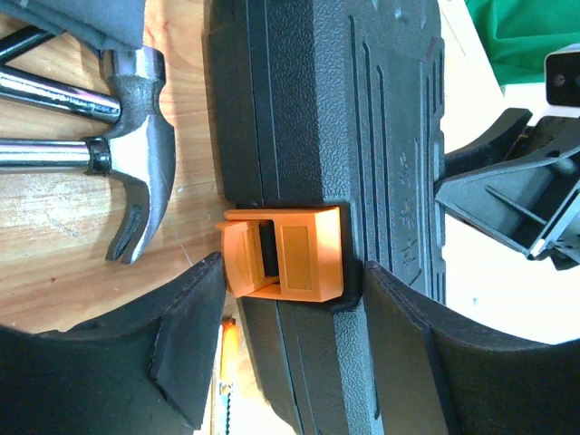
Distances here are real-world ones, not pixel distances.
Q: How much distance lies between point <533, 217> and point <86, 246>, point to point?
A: Around 25.5 cm
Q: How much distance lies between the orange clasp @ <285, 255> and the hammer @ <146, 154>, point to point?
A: Around 6.2 cm
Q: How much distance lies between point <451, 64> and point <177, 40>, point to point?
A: Around 31.0 cm
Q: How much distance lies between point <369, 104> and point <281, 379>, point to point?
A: Around 13.5 cm
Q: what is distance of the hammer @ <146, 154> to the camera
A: Around 12.2 cm
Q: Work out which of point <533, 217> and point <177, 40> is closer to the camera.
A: Point <177, 40>
